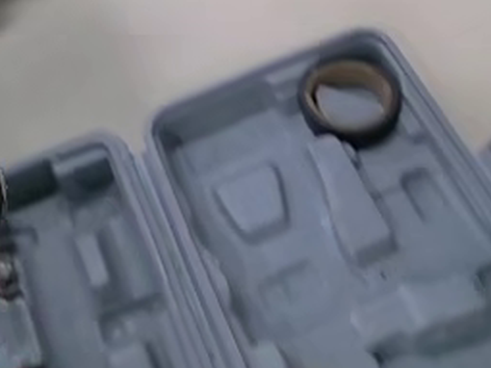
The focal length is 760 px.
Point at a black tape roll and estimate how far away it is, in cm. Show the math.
Location: (334, 74)
Endpoints: (301, 83), (397, 116)
Size in pixels = √((397 - 301)² + (116 - 83)²) = 102 px
True size ≈ 4.5 cm
Depth = focal length · true size / size in pixels = 760 · 4.5 / 102 = 33.5 cm
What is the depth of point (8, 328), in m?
0.304
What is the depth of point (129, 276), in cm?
31.5
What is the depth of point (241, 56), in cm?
37.5
